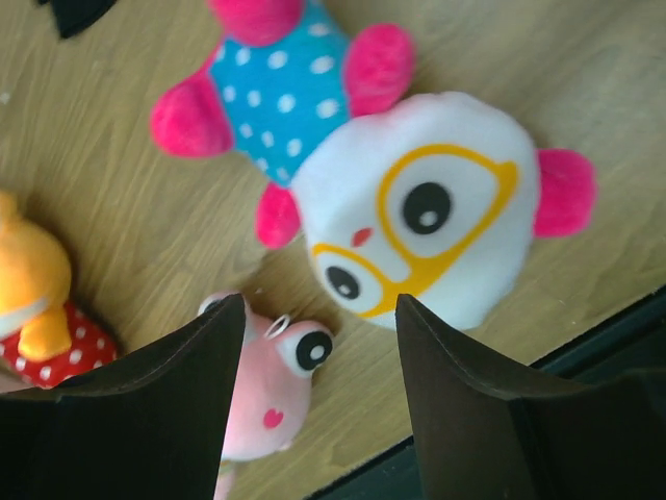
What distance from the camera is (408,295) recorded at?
15.0 cm

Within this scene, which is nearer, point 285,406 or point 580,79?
point 580,79

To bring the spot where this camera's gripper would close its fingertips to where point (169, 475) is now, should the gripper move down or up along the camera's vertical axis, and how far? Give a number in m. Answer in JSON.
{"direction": "down", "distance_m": 0.026}

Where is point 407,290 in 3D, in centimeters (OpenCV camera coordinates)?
(3.2, 1.7, 18.3)

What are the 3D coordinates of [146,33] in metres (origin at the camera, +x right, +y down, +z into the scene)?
(-0.121, -0.139, 0.257)

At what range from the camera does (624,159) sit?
20.8cm

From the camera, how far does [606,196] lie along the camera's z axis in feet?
0.711

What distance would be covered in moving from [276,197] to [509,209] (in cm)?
11.6

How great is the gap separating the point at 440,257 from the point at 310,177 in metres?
0.067

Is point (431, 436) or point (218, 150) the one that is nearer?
point (431, 436)

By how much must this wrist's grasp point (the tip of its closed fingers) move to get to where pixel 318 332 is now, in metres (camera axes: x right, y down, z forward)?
(-0.005, 0.035, 0.129)

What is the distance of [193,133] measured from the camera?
0.647 feet

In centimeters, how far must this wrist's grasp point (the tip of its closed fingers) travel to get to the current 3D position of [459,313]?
7.4

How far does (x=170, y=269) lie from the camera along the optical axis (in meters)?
0.325

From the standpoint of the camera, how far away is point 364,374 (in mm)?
308

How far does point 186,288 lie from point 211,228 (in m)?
0.061

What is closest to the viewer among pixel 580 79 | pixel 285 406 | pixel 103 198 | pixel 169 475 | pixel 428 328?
pixel 169 475

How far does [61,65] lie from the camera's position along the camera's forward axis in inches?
11.16

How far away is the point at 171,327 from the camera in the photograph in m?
0.350

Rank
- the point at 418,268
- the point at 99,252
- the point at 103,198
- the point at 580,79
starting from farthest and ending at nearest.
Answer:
the point at 99,252 > the point at 103,198 > the point at 580,79 > the point at 418,268

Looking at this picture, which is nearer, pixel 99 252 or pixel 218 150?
pixel 218 150

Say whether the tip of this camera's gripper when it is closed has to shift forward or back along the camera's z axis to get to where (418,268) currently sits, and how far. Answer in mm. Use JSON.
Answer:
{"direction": "forward", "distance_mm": 27}

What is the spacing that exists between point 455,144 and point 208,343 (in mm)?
116

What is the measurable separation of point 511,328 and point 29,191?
0.390m

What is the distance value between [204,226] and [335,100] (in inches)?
6.52

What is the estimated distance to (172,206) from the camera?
30.1cm

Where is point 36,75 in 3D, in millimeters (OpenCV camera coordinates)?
(-217, -128, 293)
